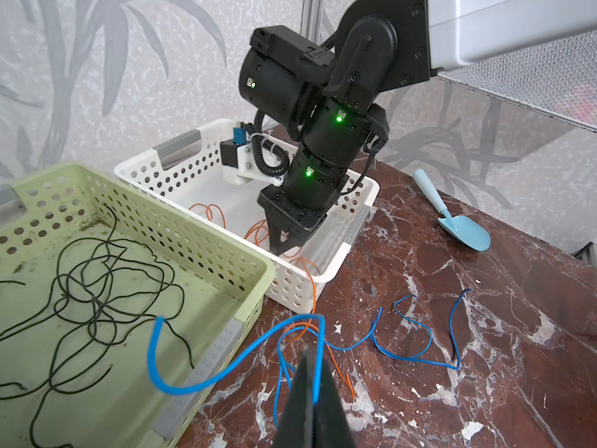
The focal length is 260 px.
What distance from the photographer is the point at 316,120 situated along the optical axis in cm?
23.8

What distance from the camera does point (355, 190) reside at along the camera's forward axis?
0.41m

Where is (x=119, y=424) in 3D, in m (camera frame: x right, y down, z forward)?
(-0.149, 0.157, 0.230)

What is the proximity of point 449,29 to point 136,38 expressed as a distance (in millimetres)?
438

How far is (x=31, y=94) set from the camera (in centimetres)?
34.8

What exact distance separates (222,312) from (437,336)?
0.26 m

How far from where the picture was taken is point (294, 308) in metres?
0.31

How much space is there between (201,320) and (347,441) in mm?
271

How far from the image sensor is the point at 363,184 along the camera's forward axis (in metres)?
0.40

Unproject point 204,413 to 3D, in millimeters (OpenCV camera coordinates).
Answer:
(-83, 160, 242)

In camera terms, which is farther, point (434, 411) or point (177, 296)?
point (177, 296)

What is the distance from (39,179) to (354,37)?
0.36m

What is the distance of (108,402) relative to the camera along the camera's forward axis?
0.783ft

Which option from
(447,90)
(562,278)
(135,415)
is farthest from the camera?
(447,90)

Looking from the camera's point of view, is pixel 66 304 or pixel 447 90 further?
pixel 447 90

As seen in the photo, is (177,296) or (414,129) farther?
(414,129)

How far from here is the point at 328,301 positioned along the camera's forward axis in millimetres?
335

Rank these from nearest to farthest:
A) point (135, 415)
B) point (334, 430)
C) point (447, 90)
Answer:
point (334, 430) < point (135, 415) < point (447, 90)

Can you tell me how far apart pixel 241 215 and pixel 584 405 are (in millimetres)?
485

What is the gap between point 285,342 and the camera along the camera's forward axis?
0.29 m

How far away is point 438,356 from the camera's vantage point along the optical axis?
0.983 feet

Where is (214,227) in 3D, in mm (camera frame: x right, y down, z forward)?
(-88, 3, 286)

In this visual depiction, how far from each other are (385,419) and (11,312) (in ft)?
1.27
